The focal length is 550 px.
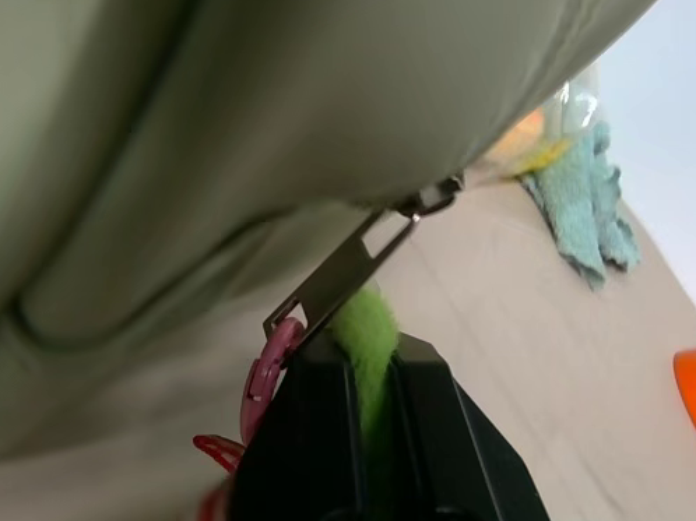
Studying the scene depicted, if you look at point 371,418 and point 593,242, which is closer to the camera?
point 371,418

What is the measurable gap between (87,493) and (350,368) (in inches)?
2.94

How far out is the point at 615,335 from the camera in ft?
1.240

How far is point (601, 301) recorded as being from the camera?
0.395m

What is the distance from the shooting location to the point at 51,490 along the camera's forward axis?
105 millimetres

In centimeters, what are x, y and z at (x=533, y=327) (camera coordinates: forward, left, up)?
(30.3, -9.9, -3.6)

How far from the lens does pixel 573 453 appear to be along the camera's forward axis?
0.261 m

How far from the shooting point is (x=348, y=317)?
0.081 m

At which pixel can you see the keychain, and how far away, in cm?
(366,337), 7.8 cm

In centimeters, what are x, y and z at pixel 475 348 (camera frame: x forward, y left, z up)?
(25.5, -5.8, -4.0)

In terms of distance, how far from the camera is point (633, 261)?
18.77 inches

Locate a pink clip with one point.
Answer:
(270, 375)

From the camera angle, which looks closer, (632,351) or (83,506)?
(83,506)

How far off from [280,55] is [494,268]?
259 millimetres

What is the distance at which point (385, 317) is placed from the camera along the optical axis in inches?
3.26

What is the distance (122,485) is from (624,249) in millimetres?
441

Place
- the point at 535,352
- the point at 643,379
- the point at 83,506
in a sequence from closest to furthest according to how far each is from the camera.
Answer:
the point at 83,506 < the point at 535,352 < the point at 643,379

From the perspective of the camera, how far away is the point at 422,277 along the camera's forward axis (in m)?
0.257

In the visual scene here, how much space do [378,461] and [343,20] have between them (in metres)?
0.055
